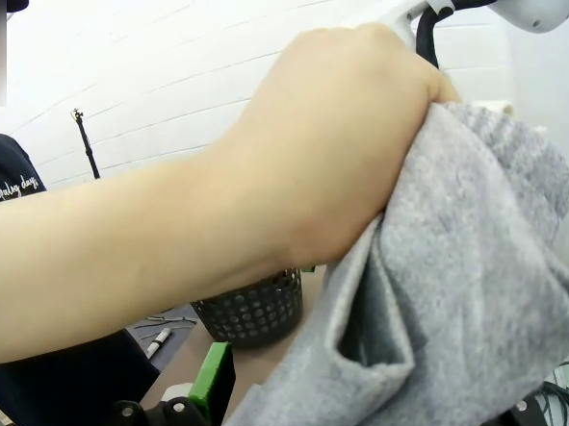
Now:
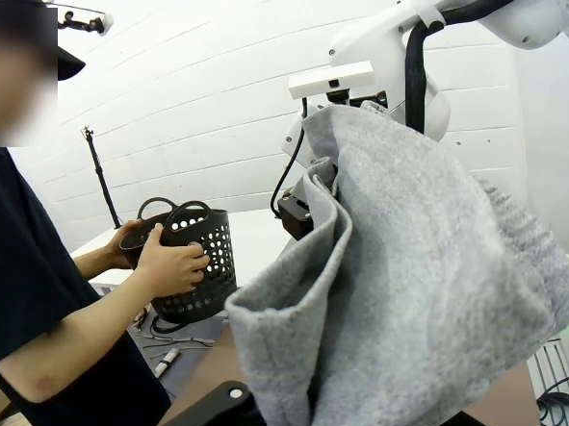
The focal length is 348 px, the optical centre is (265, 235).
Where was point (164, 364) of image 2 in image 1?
[156, 344]
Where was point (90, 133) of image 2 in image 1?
[79, 115]
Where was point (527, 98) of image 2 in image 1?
[520, 80]
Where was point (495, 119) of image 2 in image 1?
[487, 100]
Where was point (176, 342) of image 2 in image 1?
[168, 322]
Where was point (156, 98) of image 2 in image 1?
[145, 78]
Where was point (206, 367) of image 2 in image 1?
[188, 347]
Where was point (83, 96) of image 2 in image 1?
[73, 78]
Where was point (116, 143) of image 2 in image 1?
[106, 124]
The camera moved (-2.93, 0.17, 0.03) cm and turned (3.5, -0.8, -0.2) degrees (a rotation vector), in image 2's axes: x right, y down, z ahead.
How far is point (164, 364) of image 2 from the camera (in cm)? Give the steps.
Same point in image 1: (156, 344)
Lens distortion: too large to triangulate
Depth ≈ 188.3 cm
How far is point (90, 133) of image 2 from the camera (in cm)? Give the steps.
Same point in image 1: (79, 115)
Lens distortion: too large to triangulate
Depth ≈ 166.2 cm
